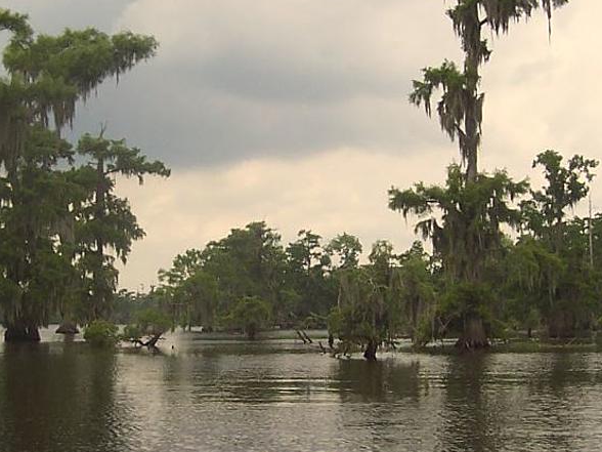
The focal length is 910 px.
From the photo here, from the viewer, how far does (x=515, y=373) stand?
119 feet

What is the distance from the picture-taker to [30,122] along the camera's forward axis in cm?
4686

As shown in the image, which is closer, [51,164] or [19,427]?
[19,427]

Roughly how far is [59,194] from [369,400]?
3945 centimetres

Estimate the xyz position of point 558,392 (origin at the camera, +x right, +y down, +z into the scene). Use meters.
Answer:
(7.99, 5.15, 28.71)

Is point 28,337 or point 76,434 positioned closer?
point 76,434

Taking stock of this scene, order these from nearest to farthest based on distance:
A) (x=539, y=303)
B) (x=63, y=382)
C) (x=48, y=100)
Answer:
1. (x=63, y=382)
2. (x=48, y=100)
3. (x=539, y=303)

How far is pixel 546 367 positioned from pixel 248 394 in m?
16.5

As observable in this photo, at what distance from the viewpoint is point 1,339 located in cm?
7367

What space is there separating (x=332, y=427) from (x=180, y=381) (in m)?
13.9

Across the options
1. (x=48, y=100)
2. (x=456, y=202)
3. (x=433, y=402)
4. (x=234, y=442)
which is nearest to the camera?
(x=234, y=442)

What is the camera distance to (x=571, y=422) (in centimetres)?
2143

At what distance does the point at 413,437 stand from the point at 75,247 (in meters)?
51.3

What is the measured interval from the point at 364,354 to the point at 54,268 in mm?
24368

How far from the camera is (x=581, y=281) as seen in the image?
76.4 meters

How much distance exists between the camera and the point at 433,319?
53.1 m

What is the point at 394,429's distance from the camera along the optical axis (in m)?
20.2

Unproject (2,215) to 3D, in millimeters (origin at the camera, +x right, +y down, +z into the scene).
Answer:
(-19844, -677, 59470)

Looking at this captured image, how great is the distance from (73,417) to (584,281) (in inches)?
2428

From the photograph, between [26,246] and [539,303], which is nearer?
[26,246]

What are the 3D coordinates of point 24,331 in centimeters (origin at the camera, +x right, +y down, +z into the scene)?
(-1978, 754, 6402)

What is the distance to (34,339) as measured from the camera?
64.4 metres

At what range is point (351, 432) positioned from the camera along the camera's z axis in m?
19.9
